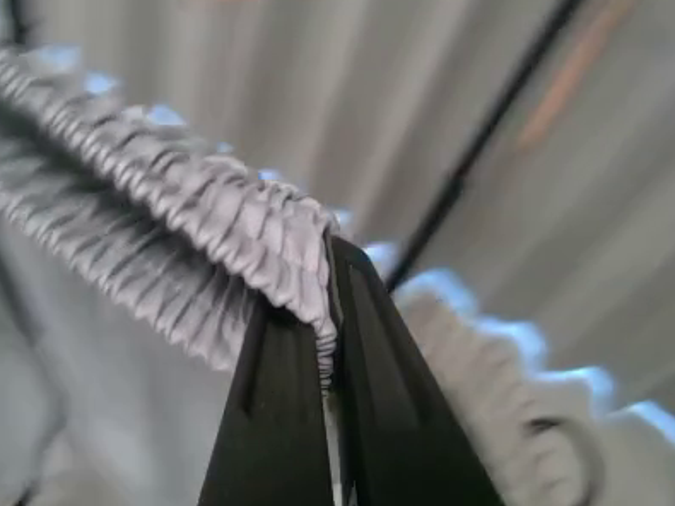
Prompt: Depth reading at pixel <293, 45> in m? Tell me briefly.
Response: Pixel <293, 45> is at a depth of 1.34 m.

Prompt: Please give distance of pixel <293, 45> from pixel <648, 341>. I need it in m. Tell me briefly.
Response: The segment joining pixel <293, 45> and pixel <648, 341> has a length of 1.07 m.

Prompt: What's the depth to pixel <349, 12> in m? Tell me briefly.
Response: The estimated depth of pixel <349, 12> from the camera is 1.23 m.

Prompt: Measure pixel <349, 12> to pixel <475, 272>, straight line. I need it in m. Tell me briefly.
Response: The distance from pixel <349, 12> to pixel <475, 272> is 0.71 m.

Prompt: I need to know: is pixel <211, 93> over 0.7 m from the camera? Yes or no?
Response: Yes.

